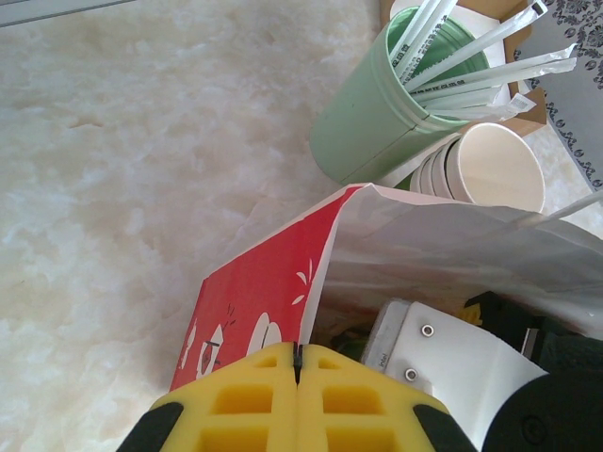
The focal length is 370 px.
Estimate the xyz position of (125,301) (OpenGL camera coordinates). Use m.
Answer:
(-0.148, -0.064, -0.322)

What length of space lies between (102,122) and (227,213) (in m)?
0.15

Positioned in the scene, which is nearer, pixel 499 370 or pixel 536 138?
pixel 499 370

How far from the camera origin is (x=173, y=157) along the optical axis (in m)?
0.36

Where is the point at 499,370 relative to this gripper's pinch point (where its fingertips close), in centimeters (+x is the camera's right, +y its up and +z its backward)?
(8.0, -2.2, -5.1)

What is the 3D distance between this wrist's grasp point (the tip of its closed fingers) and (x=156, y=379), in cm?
26.9

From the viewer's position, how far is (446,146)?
0.29m

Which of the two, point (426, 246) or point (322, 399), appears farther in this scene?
point (426, 246)

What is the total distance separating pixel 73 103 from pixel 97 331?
21.3 centimetres

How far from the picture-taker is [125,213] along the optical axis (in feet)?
1.11

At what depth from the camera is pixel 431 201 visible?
0.457 ft

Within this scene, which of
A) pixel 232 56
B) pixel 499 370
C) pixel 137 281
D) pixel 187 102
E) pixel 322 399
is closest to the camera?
pixel 322 399

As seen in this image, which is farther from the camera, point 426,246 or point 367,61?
point 367,61

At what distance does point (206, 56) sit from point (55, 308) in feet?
0.96

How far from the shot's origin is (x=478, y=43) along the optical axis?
1.001 ft

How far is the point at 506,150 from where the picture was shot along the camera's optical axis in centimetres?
30.4

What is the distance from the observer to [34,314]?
298 millimetres

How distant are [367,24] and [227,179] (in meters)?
0.30

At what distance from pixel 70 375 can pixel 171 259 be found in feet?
0.40

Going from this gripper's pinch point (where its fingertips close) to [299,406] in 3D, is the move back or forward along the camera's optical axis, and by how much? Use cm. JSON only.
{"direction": "back", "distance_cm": 3.0}

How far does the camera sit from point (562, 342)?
0.17m

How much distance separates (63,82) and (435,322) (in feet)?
1.25

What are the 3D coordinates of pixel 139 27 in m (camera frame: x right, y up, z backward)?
(-0.163, 0.211, -0.385)

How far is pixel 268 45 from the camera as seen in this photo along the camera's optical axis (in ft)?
1.42

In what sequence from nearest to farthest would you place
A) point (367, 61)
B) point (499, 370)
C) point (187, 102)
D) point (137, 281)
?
point (499, 370), point (367, 61), point (137, 281), point (187, 102)

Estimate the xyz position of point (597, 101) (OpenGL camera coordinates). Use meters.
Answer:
(0.474, 0.200, -0.575)

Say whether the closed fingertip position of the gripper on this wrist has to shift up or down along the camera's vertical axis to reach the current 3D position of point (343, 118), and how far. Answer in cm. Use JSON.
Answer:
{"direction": "up", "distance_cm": 13.7}
